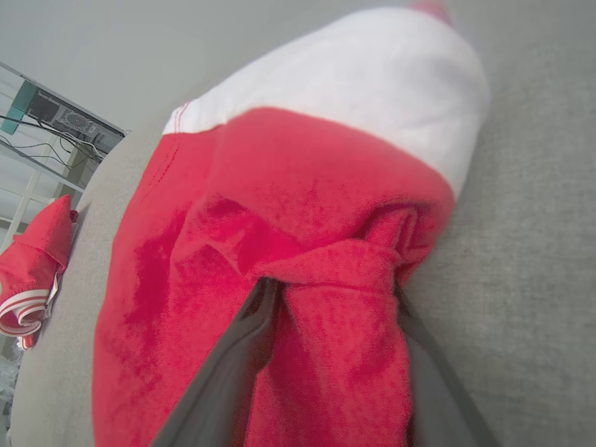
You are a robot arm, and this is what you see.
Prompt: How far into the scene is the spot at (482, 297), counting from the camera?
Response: Close to 0.090 m.

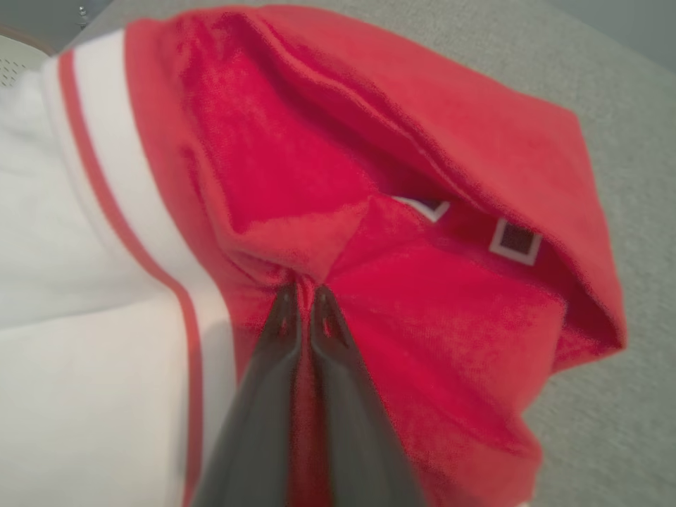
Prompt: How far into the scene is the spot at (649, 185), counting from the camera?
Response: Close to 0.169 m.

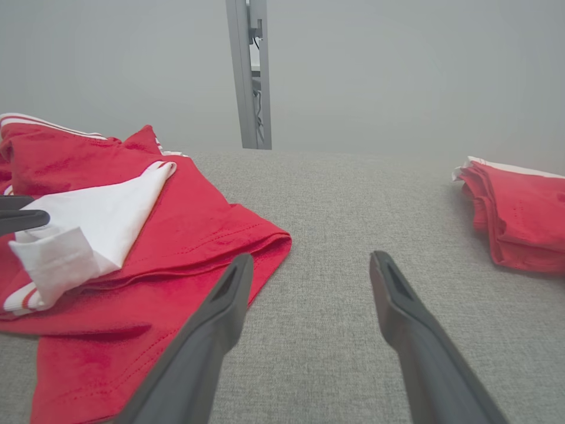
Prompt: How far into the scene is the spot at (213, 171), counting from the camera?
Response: Close to 0.336 m.

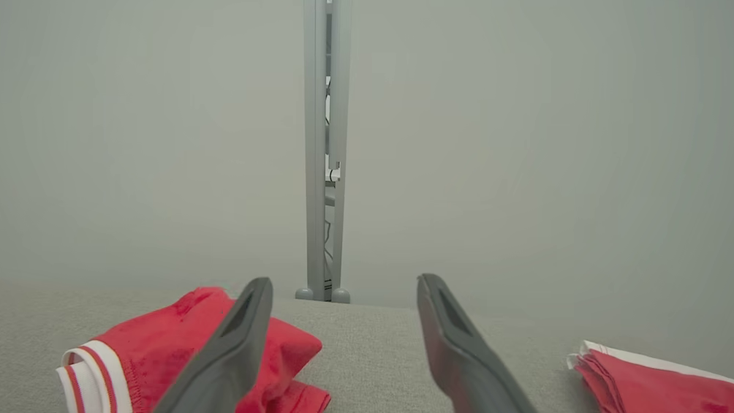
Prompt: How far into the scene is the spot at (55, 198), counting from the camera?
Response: Close to 0.707 m.

